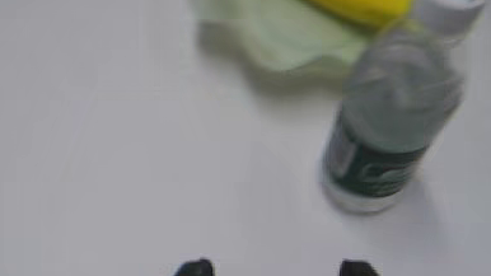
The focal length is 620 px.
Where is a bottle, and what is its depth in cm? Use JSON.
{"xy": [403, 88], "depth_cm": 31.1}
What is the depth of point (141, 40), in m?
0.475
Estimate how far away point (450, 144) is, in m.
0.439
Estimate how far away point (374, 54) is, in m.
0.322
